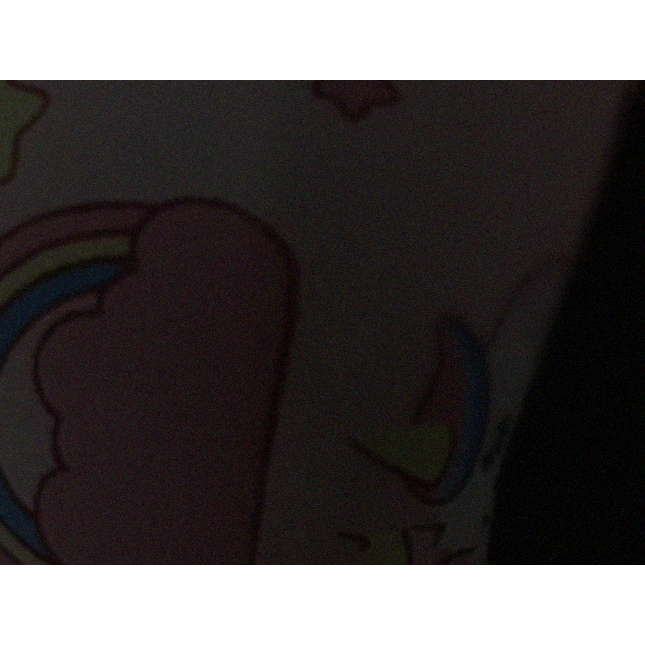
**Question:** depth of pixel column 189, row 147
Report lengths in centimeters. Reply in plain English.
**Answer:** Pixel column 189, row 147 sits about 5.5 centimeters away.

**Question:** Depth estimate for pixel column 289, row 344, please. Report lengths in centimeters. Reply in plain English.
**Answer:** The depth is 5.7 centimeters.

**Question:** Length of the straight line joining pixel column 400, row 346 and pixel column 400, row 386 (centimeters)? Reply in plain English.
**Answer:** Looks like 0.3 centimeters.

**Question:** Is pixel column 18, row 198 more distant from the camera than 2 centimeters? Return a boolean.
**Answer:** True

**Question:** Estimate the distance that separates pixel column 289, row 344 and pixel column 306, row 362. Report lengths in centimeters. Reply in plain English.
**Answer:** Approximately 0.2 centimeters.

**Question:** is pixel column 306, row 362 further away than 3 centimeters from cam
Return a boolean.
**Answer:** True

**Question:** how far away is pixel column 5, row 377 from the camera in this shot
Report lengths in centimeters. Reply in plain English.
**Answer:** That's 5.4 centimeters.

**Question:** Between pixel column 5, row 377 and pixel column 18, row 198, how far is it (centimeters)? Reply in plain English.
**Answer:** Estimated: 1.4 centimeters.

